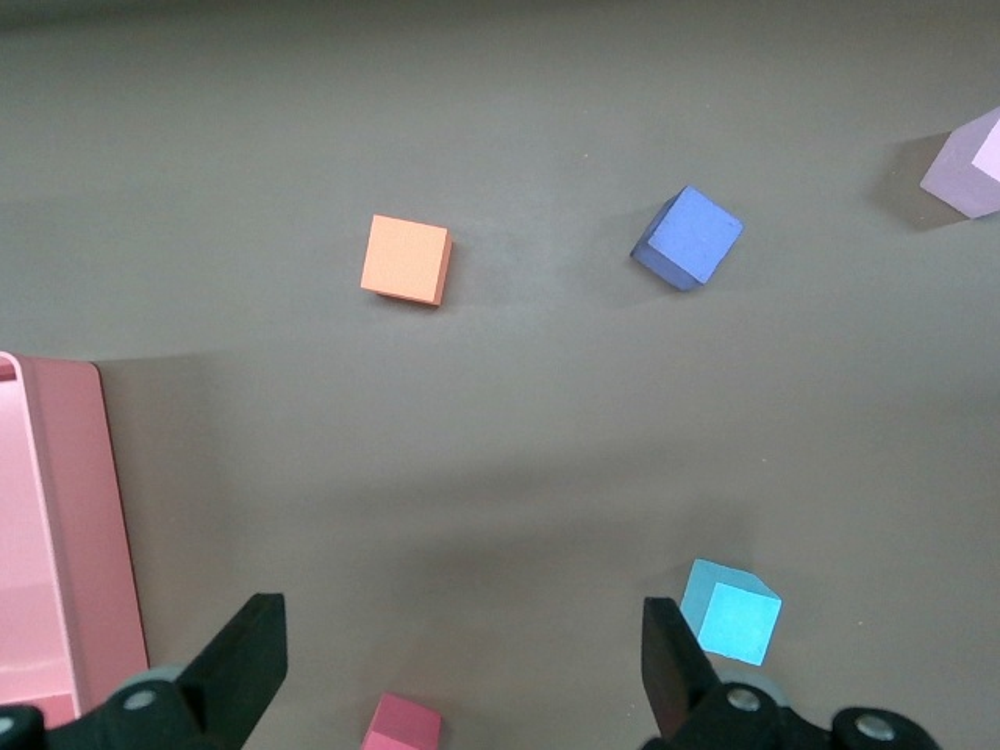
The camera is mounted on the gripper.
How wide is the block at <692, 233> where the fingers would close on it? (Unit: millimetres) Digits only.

63

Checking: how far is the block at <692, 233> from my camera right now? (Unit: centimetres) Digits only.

48.6

